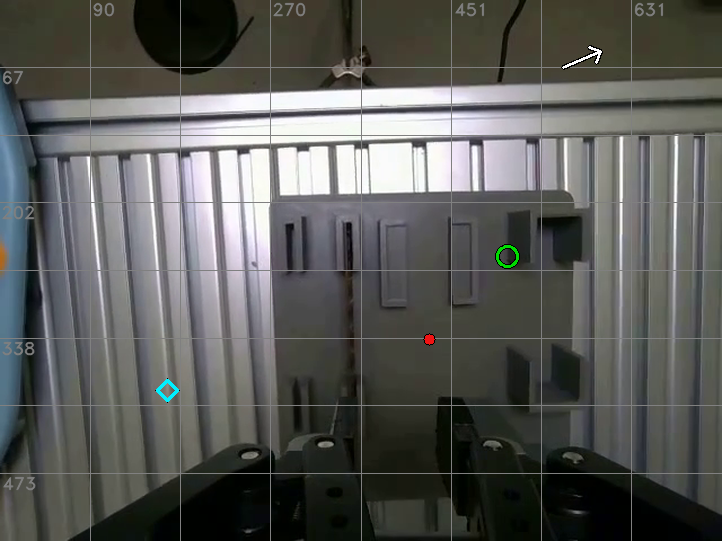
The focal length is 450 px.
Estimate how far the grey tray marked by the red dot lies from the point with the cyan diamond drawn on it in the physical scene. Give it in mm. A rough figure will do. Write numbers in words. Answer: one hundred eighty-five millimetres
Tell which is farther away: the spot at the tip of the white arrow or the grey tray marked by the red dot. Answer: the spot at the tip of the white arrow
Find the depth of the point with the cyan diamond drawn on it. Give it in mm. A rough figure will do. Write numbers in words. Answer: three hundred nine millimetres
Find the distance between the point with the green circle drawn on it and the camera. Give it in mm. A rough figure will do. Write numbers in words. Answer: three hundred three millimetres
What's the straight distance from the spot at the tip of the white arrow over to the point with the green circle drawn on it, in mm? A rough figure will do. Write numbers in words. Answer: one thousand eighty-three millimetres
